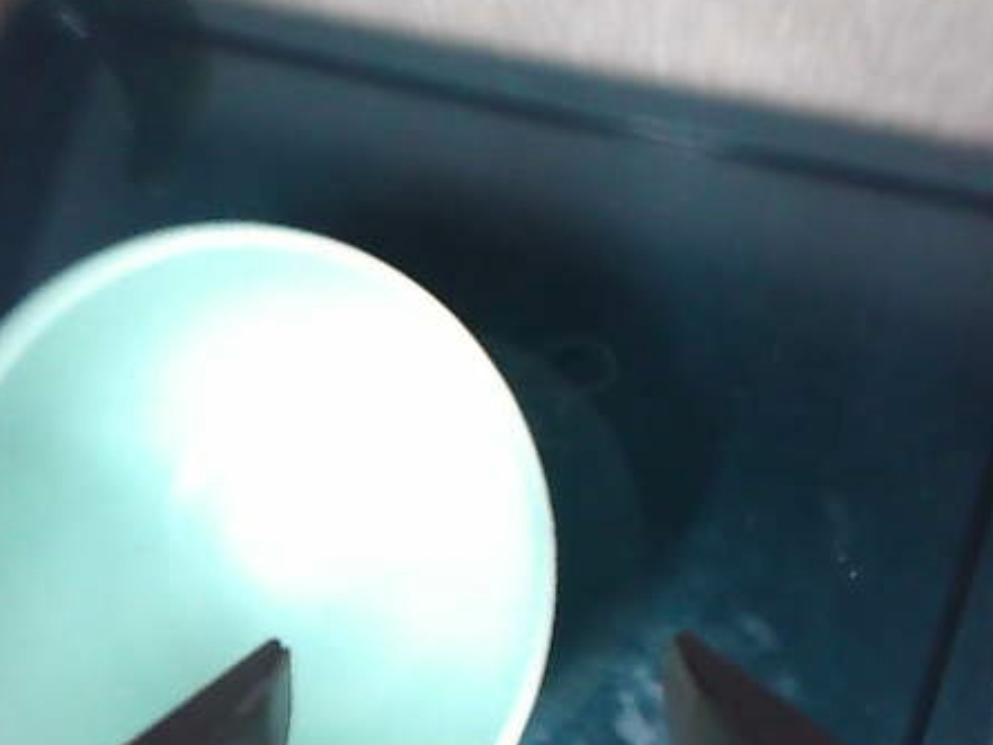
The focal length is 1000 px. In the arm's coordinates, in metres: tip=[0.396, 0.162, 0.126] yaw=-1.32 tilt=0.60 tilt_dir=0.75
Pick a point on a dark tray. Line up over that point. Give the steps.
Dark tray: at (804, 349)
Spot straight below the gripper: (549, 653)
Offset right in the image ~ 0.040 m
Offset up in the image ~ 0.059 m
Image right, in the arm's axes = (cos(yaw), sin(yaw)) = (cos(-1.32), sin(-1.32)) = (0.248, -0.969)
Image up, in the arm's axes = (-sin(yaw), cos(yaw)) = (0.969, 0.248)
Move = offset right * image right + offset up * image up = 0.040 * (0.248, -0.969) + 0.059 * (0.969, 0.248) = (0.067, -0.024) m
New position = tip + move = (0.396, 0.162) + (0.067, -0.024) = (0.463, 0.138) m
Distance to move = sqrt(0.067**2 + (-0.024)**2) = 0.071 m
Lined up before moving (within 0.02 m)? 0.071 >= 0.02, so no
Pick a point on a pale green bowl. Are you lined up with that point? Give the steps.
Pale green bowl: at (228, 438)
Spot straight below the gripper: (549, 653)
Offset right in the image ~ -0.082 m
Offset up in the image ~ 0.042 m
Image right, in the arm's axes = (cos(yaw), sin(yaw)) = (cos(-1.32), sin(-1.32)) = (0.248, -0.969)
Image up, in the arm's axes = (-sin(yaw), cos(yaw)) = (0.969, 0.248)
Move = offset right * image right + offset up * image up = -0.082 * (0.248, -0.969) + 0.042 * (0.969, 0.248) = (0.020, 0.090) m
New position = tip + move = (0.396, 0.162) + (0.020, 0.090) = (0.416, 0.252) m
Distance to move = sqrt(0.020**2 + 0.090**2) = 0.092 m
Lined up (within 0.02 m)? 0.092 >= 0.02, so no
